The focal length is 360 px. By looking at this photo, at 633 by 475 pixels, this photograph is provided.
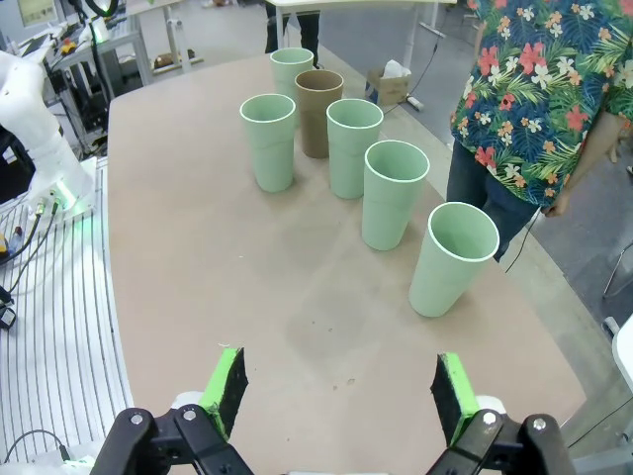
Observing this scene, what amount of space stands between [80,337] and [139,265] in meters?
0.252

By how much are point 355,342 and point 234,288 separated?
0.647 ft

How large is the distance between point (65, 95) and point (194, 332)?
7.835 feet

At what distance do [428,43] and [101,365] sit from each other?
412.1 centimetres

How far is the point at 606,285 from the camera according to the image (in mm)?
1560

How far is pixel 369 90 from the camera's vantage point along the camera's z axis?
243.3cm

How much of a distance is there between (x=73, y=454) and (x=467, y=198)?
1.169 metres

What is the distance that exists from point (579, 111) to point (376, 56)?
2942 mm

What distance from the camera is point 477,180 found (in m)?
0.912

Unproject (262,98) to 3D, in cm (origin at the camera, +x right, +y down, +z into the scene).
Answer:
(-9.1, -25.4, 55.4)

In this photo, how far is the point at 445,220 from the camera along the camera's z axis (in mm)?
420

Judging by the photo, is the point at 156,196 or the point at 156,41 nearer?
the point at 156,196

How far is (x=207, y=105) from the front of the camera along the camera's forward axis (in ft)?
2.722

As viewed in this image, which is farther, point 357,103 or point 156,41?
point 156,41

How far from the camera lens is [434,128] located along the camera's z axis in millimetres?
2317

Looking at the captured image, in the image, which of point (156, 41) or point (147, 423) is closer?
point (147, 423)

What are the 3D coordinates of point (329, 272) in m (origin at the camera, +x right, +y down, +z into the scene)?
(0.021, 0.036, 0.540)

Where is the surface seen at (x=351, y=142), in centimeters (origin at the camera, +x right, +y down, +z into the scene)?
(5.3, -16.1, 51.7)

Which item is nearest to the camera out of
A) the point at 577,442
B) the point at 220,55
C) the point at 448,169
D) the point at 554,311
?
the point at 577,442

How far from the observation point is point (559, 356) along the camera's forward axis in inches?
17.35

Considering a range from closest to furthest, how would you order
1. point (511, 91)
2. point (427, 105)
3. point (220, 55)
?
point (511, 91)
point (427, 105)
point (220, 55)

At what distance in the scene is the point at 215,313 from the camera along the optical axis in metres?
0.499

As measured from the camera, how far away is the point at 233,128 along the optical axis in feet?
2.510
